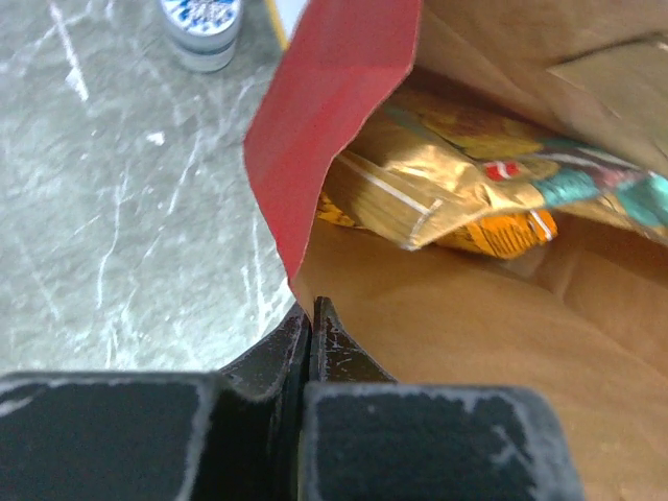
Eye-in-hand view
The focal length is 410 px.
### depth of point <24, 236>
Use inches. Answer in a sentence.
Point <24, 236> sits 13.6 in from the camera.

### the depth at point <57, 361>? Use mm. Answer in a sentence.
Looking through the camera, point <57, 361> is about 356 mm away.

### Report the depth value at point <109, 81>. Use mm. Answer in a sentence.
Relative to the camera, point <109, 81> sits at a depth of 360 mm.

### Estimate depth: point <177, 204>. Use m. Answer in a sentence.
From the lens, point <177, 204> is about 0.381 m away.

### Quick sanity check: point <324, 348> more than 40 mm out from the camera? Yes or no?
yes

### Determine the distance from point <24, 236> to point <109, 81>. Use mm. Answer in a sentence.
distance from point <24, 236> to point <109, 81> is roughly 153 mm

